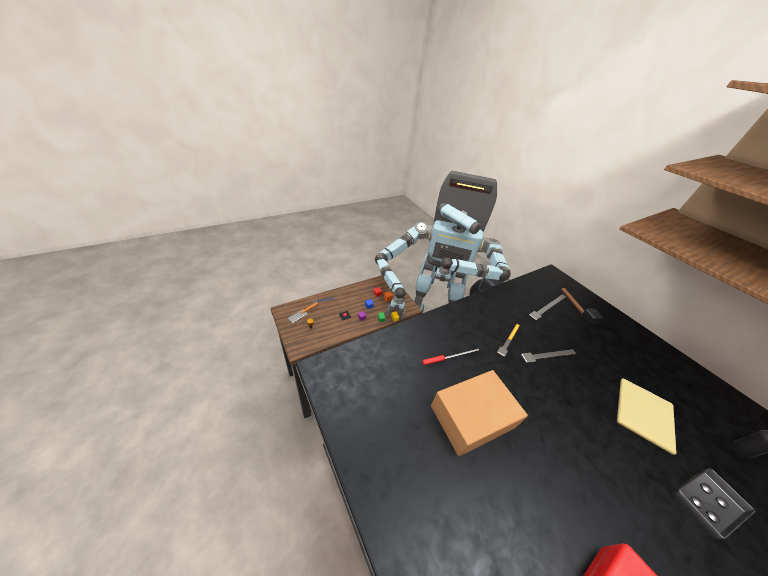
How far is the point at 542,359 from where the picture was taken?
58.87 inches

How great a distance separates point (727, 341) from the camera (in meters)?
2.25

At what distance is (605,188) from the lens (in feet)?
8.78

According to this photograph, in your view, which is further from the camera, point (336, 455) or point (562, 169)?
point (562, 169)

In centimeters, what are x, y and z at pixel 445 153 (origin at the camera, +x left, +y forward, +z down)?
(-94.7, 434.5, -207.0)

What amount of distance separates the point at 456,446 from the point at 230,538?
1678 millimetres

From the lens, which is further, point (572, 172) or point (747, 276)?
point (572, 172)

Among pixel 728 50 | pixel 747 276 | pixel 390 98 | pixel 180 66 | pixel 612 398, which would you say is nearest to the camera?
pixel 612 398

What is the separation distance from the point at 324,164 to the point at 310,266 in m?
1.82

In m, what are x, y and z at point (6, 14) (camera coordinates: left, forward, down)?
(3.143, 2.350, -2.277)

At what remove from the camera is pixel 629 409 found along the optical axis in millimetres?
1306

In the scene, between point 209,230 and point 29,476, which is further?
point 209,230

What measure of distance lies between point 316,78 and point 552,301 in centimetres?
391.8

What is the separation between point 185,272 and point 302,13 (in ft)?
10.86

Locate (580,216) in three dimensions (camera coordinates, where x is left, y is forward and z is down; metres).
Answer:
(-2.042, 2.932, -0.743)

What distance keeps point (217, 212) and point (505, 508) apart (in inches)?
182.71

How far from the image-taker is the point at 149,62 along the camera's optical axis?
289.9cm

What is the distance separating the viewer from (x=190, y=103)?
3246 millimetres

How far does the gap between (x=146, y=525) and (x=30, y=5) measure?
4185mm

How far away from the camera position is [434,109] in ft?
14.09

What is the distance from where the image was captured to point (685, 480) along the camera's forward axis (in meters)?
1.13

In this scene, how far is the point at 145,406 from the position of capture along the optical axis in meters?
2.27

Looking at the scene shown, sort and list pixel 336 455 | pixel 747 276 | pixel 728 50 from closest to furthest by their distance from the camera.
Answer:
pixel 336 455, pixel 747 276, pixel 728 50
